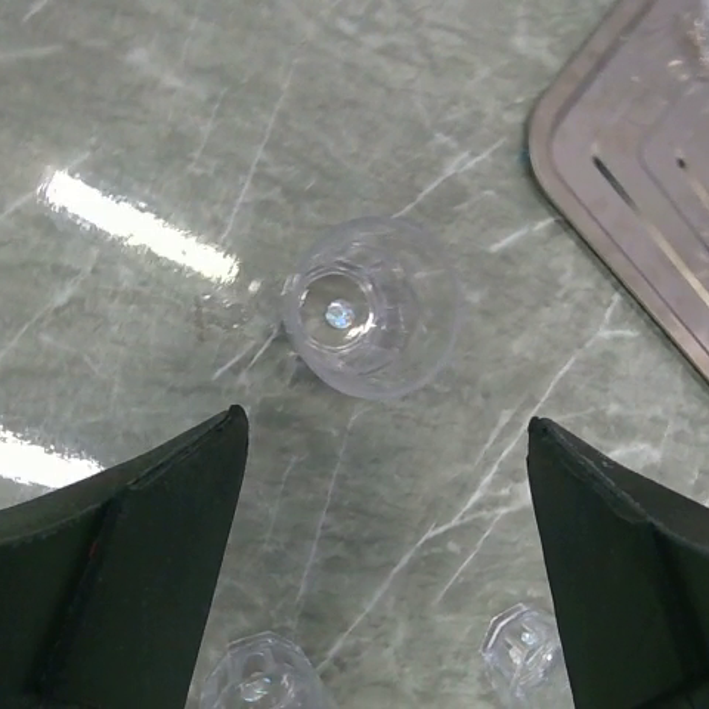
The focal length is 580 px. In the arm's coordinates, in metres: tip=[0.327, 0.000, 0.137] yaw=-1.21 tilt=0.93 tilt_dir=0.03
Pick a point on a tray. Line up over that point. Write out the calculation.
Tray: at (655, 151)
Going straight down, the gripper lands at: (289, 391)
Error right in the image: about 0.208 m
Error up in the image: about 0.135 m
Image right, in the arm's axes = (cos(yaw), sin(yaw)) = (cos(-1.21), sin(-1.21)) = (0.353, -0.936)
Image up, in the arm's axes = (-sin(yaw), cos(yaw)) = (0.936, 0.353)
Move = error right * image right + error up * image up = 0.208 * (0.353, -0.936) + 0.135 * (0.936, 0.353) = (0.200, -0.147) m
Target = tip + move = (0.327, 0.000) + (0.200, -0.147) = (0.527, -0.147) m
Distance to move = sqrt(0.200^2 + (-0.147)^2) = 0.248 m
Lined up before moving (within 0.02 m)? 0.248 >= 0.02, so no
